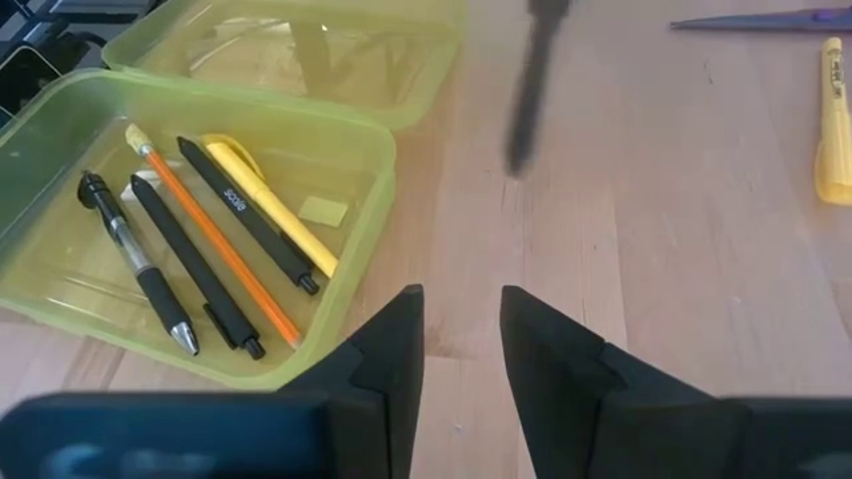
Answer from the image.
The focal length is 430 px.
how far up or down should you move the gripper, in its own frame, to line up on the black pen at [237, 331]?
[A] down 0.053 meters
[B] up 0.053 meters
[A]
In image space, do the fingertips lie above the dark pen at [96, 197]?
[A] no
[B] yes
[A]
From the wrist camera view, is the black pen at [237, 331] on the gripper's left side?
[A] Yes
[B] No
[A]
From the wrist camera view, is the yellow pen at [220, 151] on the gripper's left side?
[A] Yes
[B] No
[A]
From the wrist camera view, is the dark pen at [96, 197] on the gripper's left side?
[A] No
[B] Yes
[B]
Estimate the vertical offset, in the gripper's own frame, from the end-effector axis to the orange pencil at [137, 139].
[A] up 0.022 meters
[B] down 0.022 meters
[A]
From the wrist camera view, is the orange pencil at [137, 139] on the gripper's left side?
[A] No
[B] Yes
[B]
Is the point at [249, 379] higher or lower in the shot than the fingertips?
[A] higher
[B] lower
[B]
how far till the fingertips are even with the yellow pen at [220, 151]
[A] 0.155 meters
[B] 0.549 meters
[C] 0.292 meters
[A]
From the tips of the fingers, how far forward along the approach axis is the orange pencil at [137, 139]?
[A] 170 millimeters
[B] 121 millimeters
[A]
